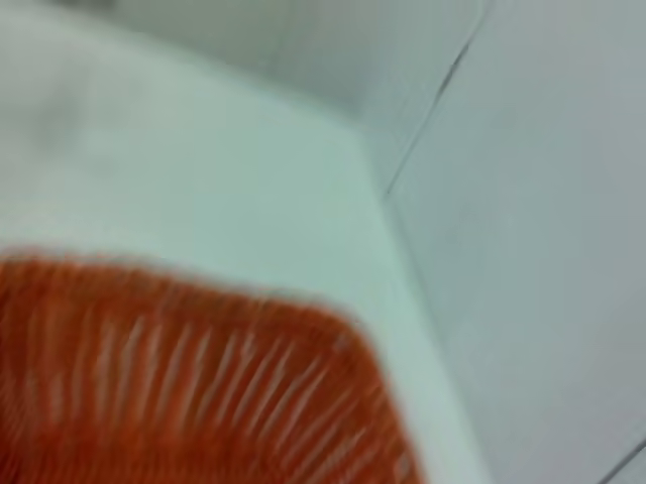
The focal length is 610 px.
What's the depth of the surface at (622,57) in this frame?
(A) 0.387 m
(B) 0.676 m
(C) 1.181 m
(D) 2.063 m
(A) 0.387 m
What's the depth of the surface at (614,199) in this frame?
(A) 0.370 m
(B) 0.583 m
(A) 0.370 m
What's the depth of the surface at (567,287) in this frame?
(A) 0.641 m
(B) 1.068 m
(C) 0.231 m
(D) 0.385 m
(D) 0.385 m
What's the depth of the surface at (600,186) in this frame?
(A) 0.382 m
(B) 0.774 m
(C) 0.188 m
(A) 0.382 m
What's the depth of the surface at (439,114) in this frame?
(A) 1.045 m
(B) 0.591 m
(B) 0.591 m
What's the depth of the surface at (367,322) in this frame?
(A) 0.492 m
(B) 1.051 m
(A) 0.492 m
Tell me how far into the scene the surface at (529,212) sits, measured from the camera.
(A) 0.948 m
(B) 4.470 m
(C) 2.059 m
(D) 0.437 m
(D) 0.437 m
I'd like to know the distance between the surface at (567,287) and the surface at (367,322).
(A) 0.163 m
(B) 0.081 m
(A) 0.163 m
